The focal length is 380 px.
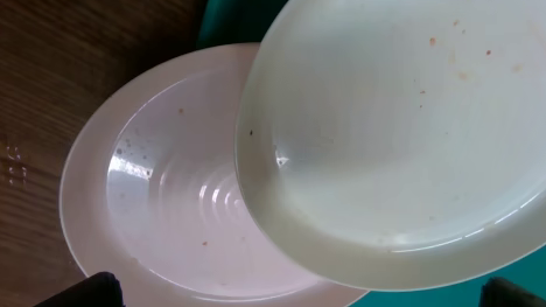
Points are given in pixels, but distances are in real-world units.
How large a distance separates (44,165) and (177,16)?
4.49 inches

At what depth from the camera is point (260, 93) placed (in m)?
0.148

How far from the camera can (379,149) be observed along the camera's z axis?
172 millimetres

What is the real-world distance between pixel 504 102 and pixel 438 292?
0.544ft

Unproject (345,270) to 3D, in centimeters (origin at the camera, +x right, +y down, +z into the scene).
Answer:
(3.8, 6.1, 19.4)

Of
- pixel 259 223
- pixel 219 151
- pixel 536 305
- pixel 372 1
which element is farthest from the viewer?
pixel 219 151

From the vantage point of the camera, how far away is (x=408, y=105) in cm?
16.1

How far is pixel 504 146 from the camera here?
6.77 inches

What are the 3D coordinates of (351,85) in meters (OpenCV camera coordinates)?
(0.033, -0.028, 0.155)

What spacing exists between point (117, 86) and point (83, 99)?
0.019m

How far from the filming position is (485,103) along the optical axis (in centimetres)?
16.1

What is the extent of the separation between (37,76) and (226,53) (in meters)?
0.108

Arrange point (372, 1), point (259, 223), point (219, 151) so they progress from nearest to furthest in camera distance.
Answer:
point (372, 1)
point (259, 223)
point (219, 151)

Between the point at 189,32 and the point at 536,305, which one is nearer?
the point at 536,305

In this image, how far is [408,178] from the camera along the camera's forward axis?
180 millimetres

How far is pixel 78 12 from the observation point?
0.593ft

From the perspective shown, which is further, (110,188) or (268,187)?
(110,188)

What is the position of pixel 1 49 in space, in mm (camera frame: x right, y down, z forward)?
(-129, -49, 189)

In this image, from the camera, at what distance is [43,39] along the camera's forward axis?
18.7cm

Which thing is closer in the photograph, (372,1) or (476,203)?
(372,1)

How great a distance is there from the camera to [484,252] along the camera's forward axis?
0.642ft

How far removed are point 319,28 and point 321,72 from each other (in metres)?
0.018

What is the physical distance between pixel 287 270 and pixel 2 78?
7.15 inches
